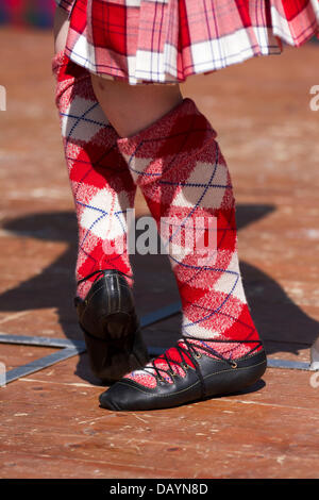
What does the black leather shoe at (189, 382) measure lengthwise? 0.2 meters
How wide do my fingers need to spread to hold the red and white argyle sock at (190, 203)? 0.1 meters
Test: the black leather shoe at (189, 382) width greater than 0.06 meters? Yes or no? yes
